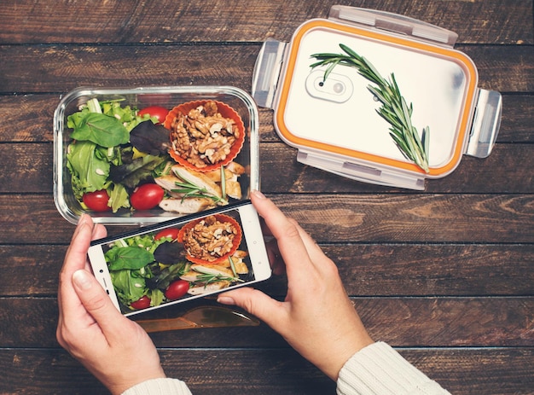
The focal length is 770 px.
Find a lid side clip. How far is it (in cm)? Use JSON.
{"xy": [393, 24], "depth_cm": 72.0}
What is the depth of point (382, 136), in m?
0.721
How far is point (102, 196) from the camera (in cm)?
67.6
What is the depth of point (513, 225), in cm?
73.5
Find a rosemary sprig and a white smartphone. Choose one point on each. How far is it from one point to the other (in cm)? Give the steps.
Rosemary sprig: pixel (388, 101), depth ≈ 70.9 cm
White smartphone: pixel (182, 258), depth ≈ 66.4 cm
Difference in the image plane ≈ 23.2 cm
Depth difference = 70.9 − 66.4 = 4.5 cm
Straight-line distance = √(difference in the image plane² + depth difference²) = √(23.2² + 4.5²) = 23.6 cm
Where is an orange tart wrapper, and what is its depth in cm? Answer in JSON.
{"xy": [224, 113], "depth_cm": 68.8}
